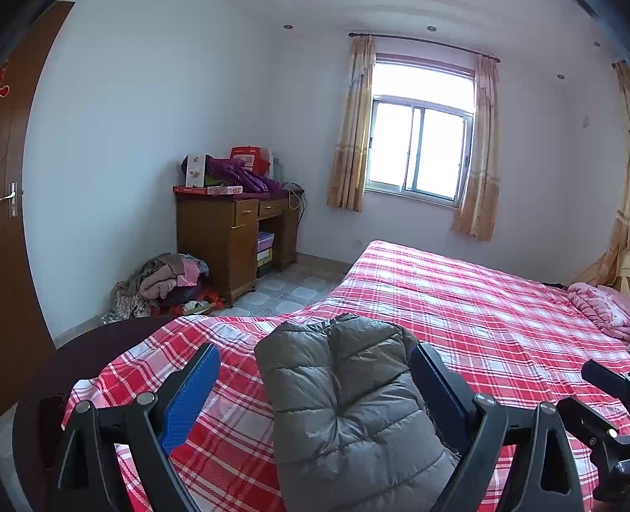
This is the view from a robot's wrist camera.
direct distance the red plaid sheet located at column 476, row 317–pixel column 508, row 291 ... 0.56m
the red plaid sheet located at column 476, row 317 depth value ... 0.71m
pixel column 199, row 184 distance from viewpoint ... 1.65m
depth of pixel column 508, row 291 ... 1.02m
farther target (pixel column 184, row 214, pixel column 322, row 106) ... pixel column 322, row 106
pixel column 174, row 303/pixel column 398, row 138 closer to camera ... pixel column 174, row 303
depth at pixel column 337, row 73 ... 2.15m
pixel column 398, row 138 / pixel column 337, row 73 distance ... 0.96m
